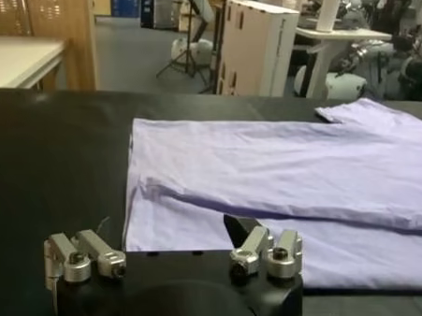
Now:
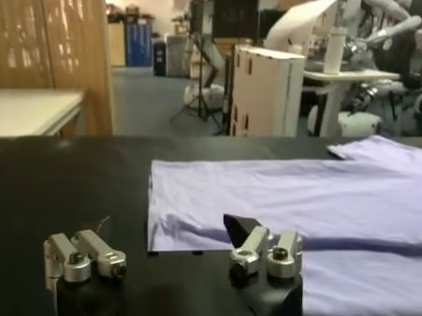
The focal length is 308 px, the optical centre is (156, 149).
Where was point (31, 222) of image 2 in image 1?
[2, 183]
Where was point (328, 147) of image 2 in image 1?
[316, 109]
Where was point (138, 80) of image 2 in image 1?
[124, 32]
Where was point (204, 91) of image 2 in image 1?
[192, 45]
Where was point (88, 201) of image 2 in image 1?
[65, 161]
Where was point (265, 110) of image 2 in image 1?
[253, 68]
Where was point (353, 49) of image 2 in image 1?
[347, 6]
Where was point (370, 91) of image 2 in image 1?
[359, 51]
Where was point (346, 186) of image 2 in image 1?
[332, 151]
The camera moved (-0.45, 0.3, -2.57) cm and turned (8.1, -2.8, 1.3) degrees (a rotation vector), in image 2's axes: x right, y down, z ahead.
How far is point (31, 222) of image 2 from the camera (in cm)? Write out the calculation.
Same point in image 1: (2, 183)
Lens distortion: small
Without the rotation = (2, 183) rotated by (-8.1, 2.8, -1.3) degrees = (18, 230)
Disparity in x = 18 - 31 = -13 px
Pixels from centre = 18 - 156 = -138 px
Depth = (focal length · move right - pixels from centre · move ahead) / disparity = (308 · (-0.45) - (-138) · (-2.57)) / (-13) = (-138.6 - 354.66) / (-13) = -493.26 / (-13) = 37.9 cm
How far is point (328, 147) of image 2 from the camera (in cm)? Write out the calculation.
Same point in image 1: (316, 109)
Lens distortion: small
Without the rotation = (316, 109) rotated by (-8.1, 2.8, -1.3) degrees = (334, 148)
Disparity in x = 334 - 328 = 6 px, too small to triangulate
Depth ≈ 56.5 cm
